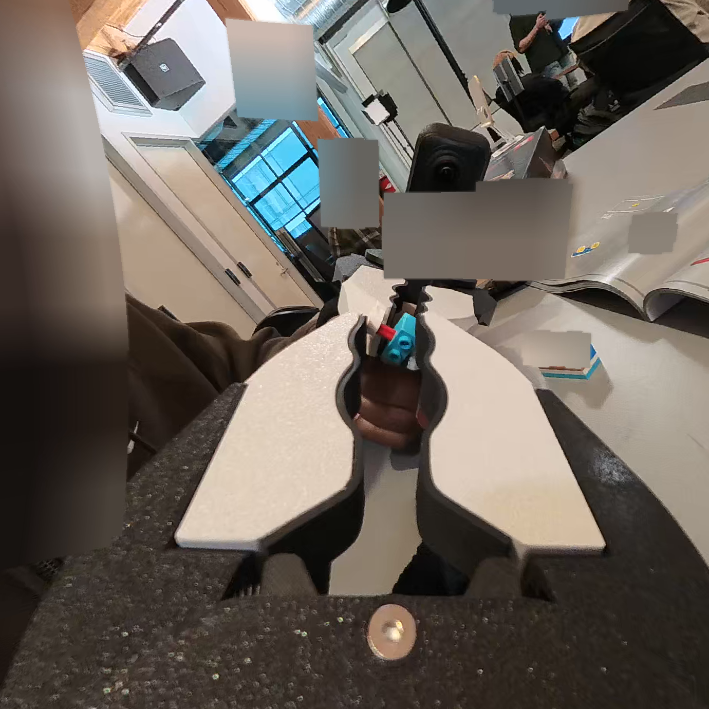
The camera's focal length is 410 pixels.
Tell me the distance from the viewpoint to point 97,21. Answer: Roughly 2.904 meters
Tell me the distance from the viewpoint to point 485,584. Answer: Roughly 0.058 meters
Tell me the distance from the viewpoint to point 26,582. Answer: Roughly 0.230 meters
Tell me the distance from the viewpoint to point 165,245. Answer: Roughly 3.110 meters
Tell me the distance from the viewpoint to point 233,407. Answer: Roughly 0.091 meters
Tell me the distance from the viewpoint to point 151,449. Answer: Roughly 0.315 meters
